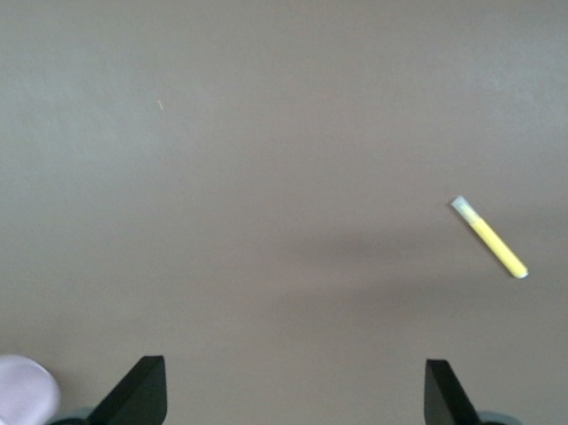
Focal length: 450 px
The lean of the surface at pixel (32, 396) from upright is 11°.
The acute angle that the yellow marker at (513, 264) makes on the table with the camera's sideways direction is 45°.
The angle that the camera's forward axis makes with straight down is 7°.
